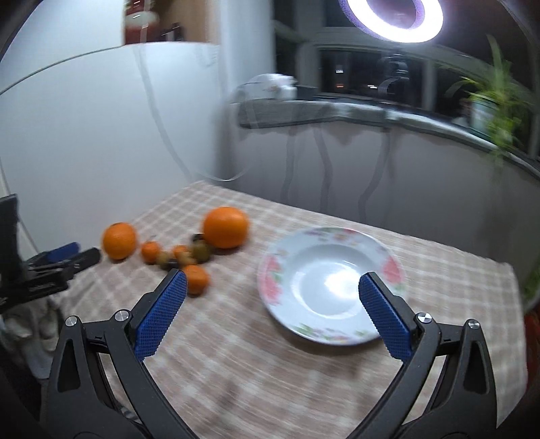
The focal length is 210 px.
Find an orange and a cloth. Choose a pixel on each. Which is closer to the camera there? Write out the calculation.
Orange: pixel (225, 226), depth ≈ 29.1 cm
Cloth: pixel (235, 374), depth ≈ 15.3 cm
Comparison: 15.3 < 29.1
Answer: cloth
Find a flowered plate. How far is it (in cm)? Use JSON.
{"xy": [308, 276], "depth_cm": 25.5}
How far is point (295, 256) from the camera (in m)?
0.271
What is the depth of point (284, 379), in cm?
14.8
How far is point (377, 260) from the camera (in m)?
0.247
